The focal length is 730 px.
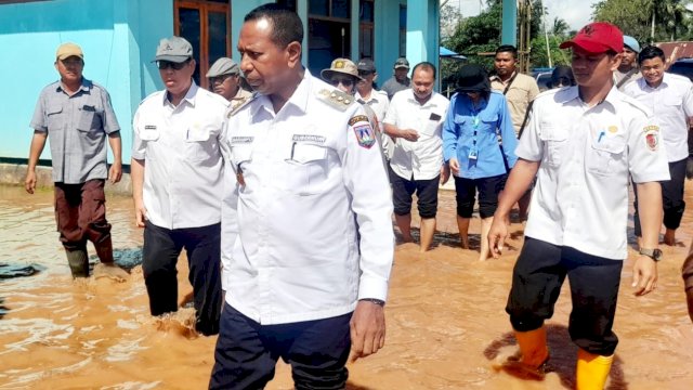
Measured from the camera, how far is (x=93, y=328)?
201 inches

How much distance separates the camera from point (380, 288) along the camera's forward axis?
8.36 feet

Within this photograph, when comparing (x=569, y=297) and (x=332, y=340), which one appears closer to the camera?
(x=332, y=340)

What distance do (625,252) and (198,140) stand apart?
2.52m

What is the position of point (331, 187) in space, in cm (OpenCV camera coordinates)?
(-5, -3, 261)

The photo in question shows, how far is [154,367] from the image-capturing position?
4.37m

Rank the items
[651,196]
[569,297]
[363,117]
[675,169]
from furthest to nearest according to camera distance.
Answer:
[675,169] → [569,297] → [651,196] → [363,117]

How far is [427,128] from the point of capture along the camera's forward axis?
709 centimetres

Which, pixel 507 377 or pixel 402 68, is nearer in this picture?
pixel 507 377

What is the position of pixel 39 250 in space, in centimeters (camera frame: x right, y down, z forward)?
(-313, 57, 748)

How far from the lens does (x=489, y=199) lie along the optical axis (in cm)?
677

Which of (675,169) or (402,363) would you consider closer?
(402,363)

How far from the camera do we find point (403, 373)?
14.0 feet

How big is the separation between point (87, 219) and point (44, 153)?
633 centimetres

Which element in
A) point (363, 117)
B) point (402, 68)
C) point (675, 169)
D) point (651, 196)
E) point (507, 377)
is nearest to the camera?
point (363, 117)

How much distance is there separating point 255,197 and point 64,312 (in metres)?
3.45

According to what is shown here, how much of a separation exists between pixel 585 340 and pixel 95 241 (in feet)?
13.7

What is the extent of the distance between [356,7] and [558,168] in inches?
499

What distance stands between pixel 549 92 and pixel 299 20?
1.68m

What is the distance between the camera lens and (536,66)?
1754 inches

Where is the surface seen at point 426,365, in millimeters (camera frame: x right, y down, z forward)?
(478, 1024, 4406)

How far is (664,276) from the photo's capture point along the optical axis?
637 cm

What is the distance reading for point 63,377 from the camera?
4.23 m
